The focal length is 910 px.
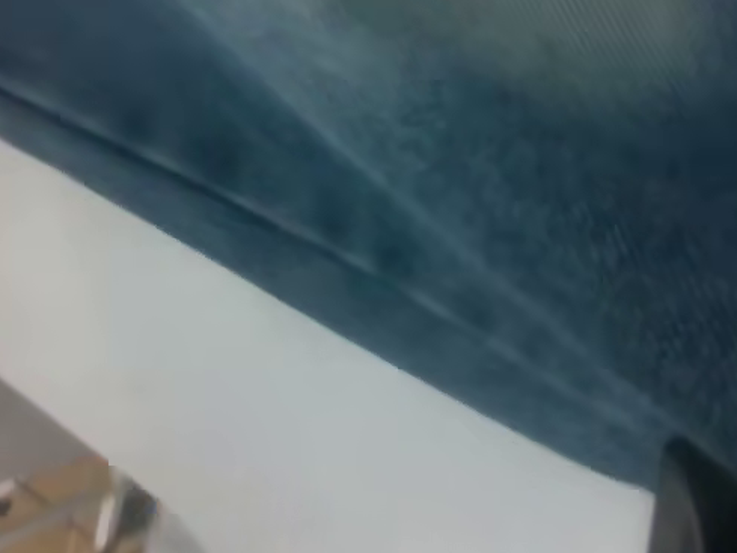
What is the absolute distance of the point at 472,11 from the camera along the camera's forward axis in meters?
0.164

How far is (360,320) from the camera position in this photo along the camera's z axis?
18.9 centimetres

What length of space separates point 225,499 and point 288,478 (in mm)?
21

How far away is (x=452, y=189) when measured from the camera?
0.563 ft

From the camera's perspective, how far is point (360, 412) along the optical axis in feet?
0.641

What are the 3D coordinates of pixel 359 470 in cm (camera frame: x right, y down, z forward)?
(-0.2, 4.2, 19.8)

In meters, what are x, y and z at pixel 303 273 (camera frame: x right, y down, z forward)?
(-0.014, -0.001, 0.195)

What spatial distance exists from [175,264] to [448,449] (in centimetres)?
8.0

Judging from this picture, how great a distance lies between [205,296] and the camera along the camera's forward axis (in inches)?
8.46

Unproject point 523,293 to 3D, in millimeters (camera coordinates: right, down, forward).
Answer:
(28, 3, 167)

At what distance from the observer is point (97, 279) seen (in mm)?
234

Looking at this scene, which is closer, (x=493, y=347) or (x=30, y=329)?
(x=493, y=347)

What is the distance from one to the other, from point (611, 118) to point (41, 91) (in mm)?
143

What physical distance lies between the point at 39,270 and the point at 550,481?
14.6 cm

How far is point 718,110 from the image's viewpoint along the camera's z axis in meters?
0.145

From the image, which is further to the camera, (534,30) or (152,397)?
(152,397)

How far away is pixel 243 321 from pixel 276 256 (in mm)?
21

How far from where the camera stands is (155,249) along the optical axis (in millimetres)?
221

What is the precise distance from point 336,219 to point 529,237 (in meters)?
0.043

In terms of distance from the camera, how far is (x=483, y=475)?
0.182 metres
